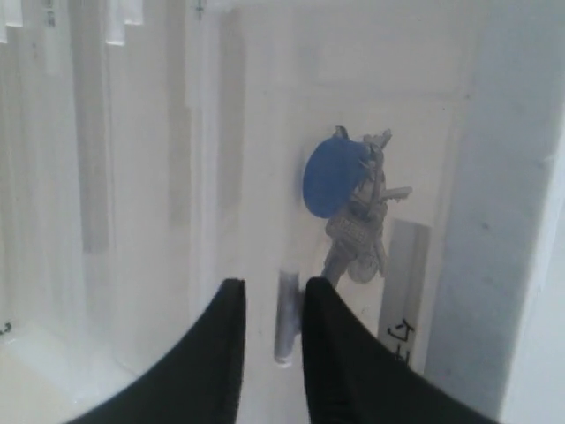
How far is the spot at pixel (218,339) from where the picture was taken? Depth: 3.3 in.
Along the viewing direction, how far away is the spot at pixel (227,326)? Around 3.5 in.
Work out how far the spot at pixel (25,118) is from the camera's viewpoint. Around 8.1 in.
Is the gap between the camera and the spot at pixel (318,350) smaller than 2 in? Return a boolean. false
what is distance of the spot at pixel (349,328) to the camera It's 3.5 in away.
